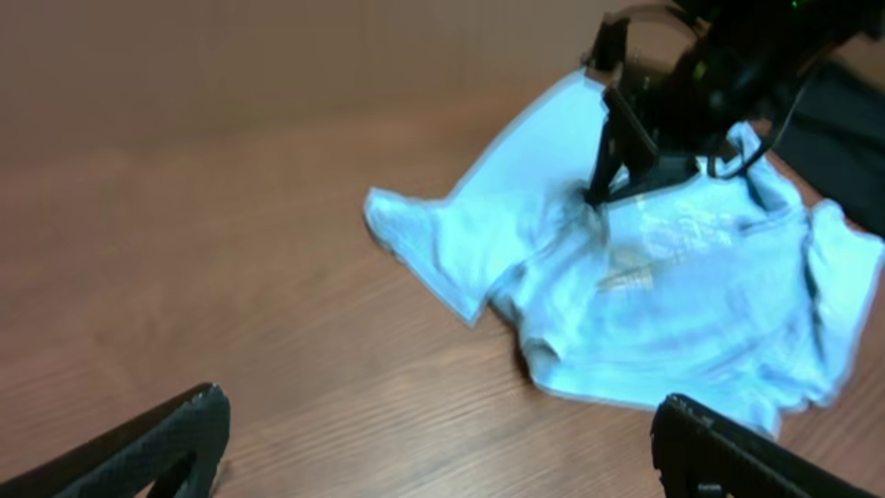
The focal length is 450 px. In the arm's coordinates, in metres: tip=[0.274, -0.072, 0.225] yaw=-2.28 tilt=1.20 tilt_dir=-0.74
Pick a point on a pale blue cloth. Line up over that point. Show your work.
Pale blue cloth: at (696, 298)
Spot straight below the gripper: below the picture
Offset right in the picture: about 0.263 m
Offset up in the picture: about 0.218 m
Picture right, in the arm's axes = (cos(yaw), sin(yaw)) = (cos(-2.28), sin(-2.28)) = (-0.651, -0.759)
Picture up, in the arm's axes = (-sin(yaw), cos(yaw)) = (0.759, -0.651)
Move = offset right * picture right + offset up * picture up = 0.263 * (-0.651, -0.759) + 0.218 * (0.759, -0.651) = (-0.006, -0.342) m
Target = tip + move = (0.274, -0.072) + (-0.006, -0.342) = (0.268, -0.414) m
Distance to move = sqrt((-0.006)^2 + (-0.342)^2) = 0.342 m
Lined up already (within 0.02 m)? 0.342 >= 0.02, so no
